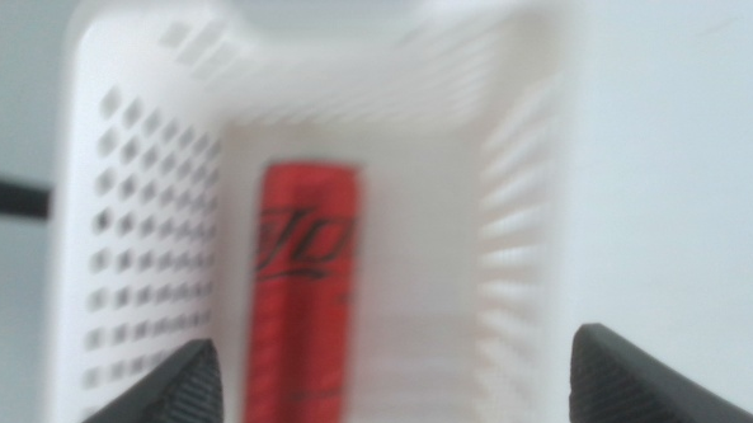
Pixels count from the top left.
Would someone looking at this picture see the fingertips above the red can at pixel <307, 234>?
no

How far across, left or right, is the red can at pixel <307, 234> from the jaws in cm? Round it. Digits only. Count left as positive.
4

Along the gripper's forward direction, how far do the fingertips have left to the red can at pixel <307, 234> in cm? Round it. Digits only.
16

